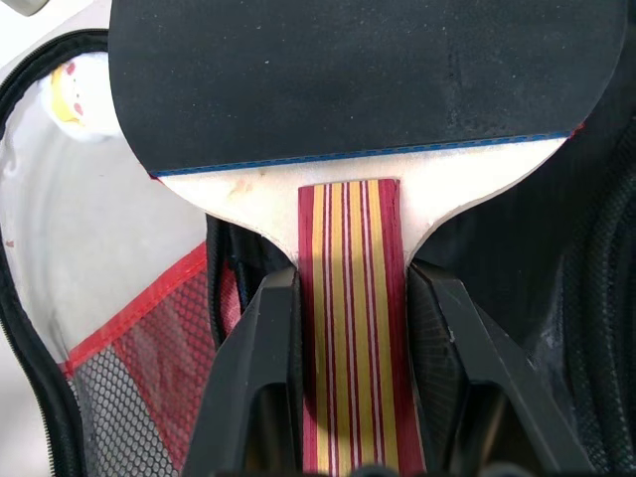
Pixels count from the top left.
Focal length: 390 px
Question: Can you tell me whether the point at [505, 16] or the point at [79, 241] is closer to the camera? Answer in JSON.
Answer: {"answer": "point at [505, 16]"}

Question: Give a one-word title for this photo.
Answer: Paddle

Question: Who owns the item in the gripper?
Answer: I can't tell from the photo who owns it.

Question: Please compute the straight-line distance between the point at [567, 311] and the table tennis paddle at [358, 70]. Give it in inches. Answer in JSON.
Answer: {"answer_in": 3.8}

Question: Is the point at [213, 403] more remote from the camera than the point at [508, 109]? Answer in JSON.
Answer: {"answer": false}

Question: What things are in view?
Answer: A table tennis paddle with a striped handle, dark gripper fingers, a black-edged bag or case with red and grey mesh, and a whitish round object with yellow and red marks.

